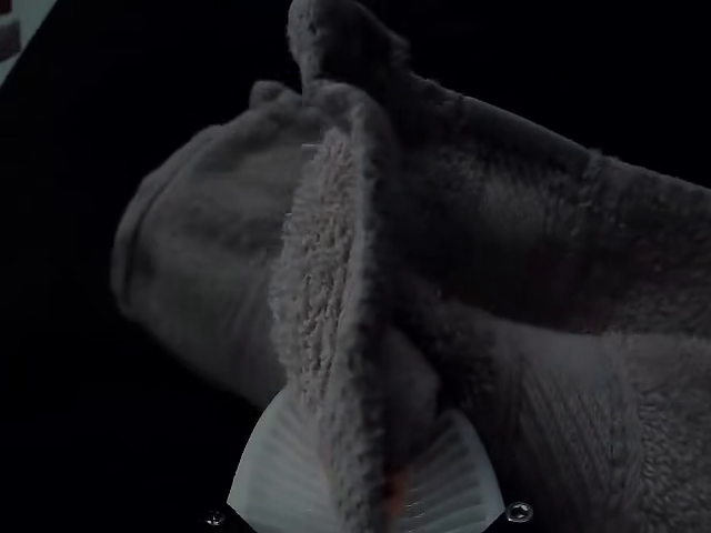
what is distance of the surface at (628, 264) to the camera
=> 17.4 centimeters.
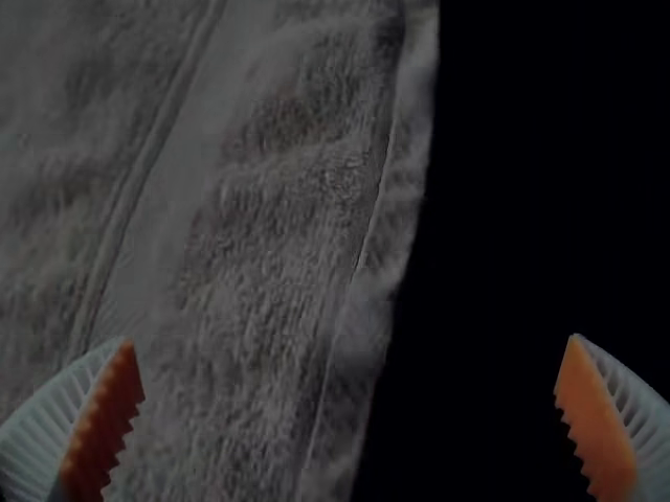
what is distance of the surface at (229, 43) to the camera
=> 18.2 centimeters.
